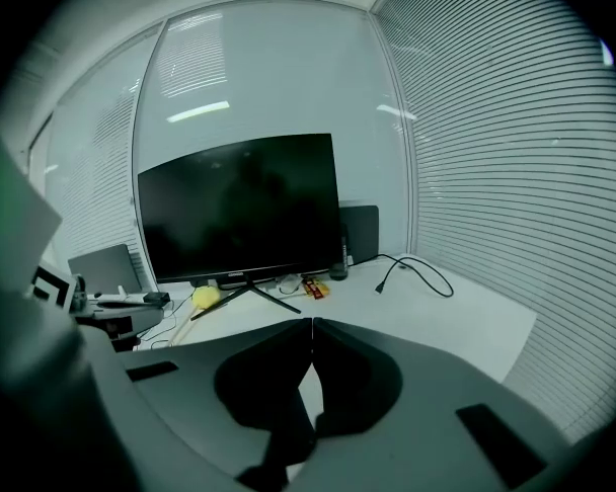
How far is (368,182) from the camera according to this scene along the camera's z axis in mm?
589

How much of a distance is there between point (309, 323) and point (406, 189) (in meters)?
0.773

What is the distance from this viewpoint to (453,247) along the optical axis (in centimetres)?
46.4

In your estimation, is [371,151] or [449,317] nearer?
[449,317]

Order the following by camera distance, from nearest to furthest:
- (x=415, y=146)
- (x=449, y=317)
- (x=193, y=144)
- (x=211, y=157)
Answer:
(x=449, y=317), (x=211, y=157), (x=193, y=144), (x=415, y=146)

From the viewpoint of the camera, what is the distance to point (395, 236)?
2.209 feet

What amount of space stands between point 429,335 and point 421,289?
0.195 m

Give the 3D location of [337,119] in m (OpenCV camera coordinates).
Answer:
(0.115, -0.506, 0.503)

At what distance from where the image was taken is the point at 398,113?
1.715ft

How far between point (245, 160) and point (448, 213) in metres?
0.733

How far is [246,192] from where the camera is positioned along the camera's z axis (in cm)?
36.1

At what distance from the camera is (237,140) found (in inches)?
18.40

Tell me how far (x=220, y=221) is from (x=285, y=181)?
0.645 ft

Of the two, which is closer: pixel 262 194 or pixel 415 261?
pixel 262 194

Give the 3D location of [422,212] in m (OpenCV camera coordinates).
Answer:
(0.540, -0.162, 0.604)

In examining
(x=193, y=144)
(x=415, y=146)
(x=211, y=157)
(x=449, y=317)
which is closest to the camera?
(x=449, y=317)

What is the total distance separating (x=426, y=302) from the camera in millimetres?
342

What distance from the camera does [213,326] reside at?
1.127ft

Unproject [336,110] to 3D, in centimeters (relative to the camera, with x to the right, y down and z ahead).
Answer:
(11.1, -54.7, 49.1)

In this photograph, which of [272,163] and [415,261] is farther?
[415,261]

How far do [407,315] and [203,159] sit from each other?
0.658 meters

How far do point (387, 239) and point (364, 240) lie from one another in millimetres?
172

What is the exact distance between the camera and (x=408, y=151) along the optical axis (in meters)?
0.570
